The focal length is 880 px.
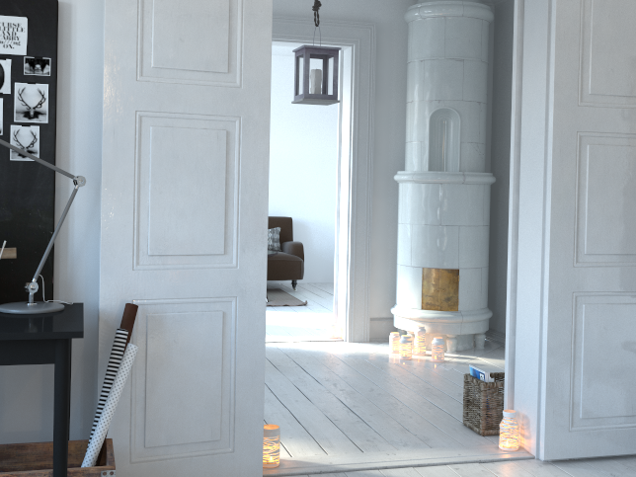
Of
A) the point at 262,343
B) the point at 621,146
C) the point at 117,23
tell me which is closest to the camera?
the point at 117,23

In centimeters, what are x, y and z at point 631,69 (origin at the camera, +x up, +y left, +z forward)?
(76, -142, 392)

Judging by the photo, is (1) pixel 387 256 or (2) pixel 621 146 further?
(1) pixel 387 256

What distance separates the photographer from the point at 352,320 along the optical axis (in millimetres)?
6887

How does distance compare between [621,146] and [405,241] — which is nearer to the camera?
[621,146]

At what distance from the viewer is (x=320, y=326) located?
302 inches

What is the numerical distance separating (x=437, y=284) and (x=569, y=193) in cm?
267

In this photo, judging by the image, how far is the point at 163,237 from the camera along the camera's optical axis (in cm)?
338

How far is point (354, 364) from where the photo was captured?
6.03 metres

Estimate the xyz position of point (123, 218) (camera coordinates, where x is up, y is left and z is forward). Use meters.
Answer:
(0.08, 0.73, 3.31)

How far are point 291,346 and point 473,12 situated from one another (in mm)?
2841

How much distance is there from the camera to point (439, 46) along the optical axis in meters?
6.43

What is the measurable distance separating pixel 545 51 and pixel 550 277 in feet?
3.33

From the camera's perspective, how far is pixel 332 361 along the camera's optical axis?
6.11 meters

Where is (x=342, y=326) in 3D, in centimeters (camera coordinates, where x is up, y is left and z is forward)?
(-70, -19, 699)

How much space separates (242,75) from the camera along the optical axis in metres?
3.46

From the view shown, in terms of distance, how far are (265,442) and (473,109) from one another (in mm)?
3561

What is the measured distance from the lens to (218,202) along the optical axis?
3457mm

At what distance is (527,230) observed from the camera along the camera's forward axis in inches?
161

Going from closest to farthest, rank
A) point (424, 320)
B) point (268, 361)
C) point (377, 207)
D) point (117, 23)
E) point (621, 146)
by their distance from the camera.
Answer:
point (117, 23), point (621, 146), point (268, 361), point (424, 320), point (377, 207)

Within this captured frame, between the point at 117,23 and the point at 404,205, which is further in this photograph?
the point at 404,205

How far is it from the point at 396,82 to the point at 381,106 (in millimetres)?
228

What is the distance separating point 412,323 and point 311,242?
448 cm
